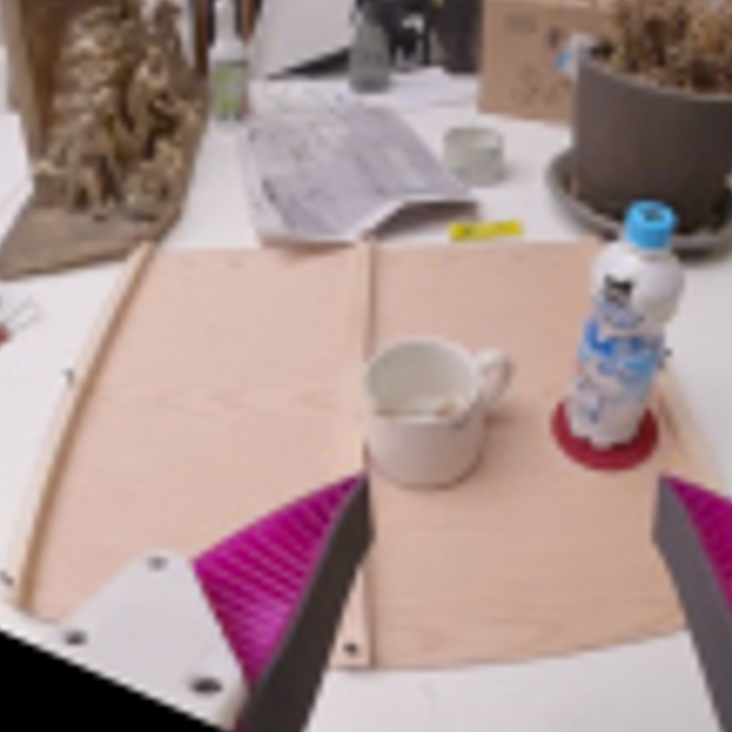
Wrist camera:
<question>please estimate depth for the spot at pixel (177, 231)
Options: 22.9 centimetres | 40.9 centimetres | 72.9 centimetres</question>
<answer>72.9 centimetres</answer>
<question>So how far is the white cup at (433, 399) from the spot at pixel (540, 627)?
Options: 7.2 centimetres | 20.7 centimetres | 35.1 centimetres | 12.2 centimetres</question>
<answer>20.7 centimetres</answer>
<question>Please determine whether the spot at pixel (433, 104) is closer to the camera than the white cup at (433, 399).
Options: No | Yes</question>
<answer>No</answer>
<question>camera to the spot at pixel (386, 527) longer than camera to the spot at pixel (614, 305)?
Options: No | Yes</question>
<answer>Yes</answer>
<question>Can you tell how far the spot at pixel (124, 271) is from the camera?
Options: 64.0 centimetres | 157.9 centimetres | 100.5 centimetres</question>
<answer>64.0 centimetres</answer>
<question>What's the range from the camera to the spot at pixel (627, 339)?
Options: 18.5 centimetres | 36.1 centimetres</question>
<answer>36.1 centimetres</answer>
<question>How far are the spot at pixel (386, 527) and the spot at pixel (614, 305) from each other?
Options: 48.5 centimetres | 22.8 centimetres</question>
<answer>22.8 centimetres</answer>
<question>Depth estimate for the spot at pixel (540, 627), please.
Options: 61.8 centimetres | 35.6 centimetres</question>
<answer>35.6 centimetres</answer>
